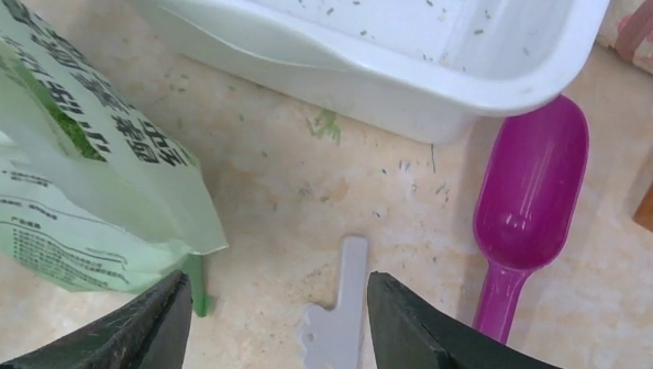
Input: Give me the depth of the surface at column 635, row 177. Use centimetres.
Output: ~36.6cm
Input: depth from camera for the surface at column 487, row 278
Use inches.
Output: ~12.5in
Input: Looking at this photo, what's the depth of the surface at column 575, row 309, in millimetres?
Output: ~345mm
